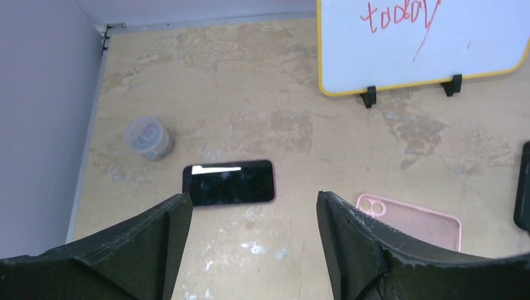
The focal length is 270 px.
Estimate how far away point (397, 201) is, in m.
0.410
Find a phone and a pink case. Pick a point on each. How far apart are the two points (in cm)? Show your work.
Phone: pixel (229, 182), depth ≈ 42.5 cm
Pink case: pixel (435, 227), depth ≈ 39.5 cm
Offset in the image plane ≈ 31.7 cm
Depth offset = 42.5 − 39.5 = 3.0 cm
Distance = √(offset in the image plane² + depth offset²) = √(31.7² + 3.0²) = 31.8 cm
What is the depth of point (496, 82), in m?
0.479
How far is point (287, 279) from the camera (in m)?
0.380
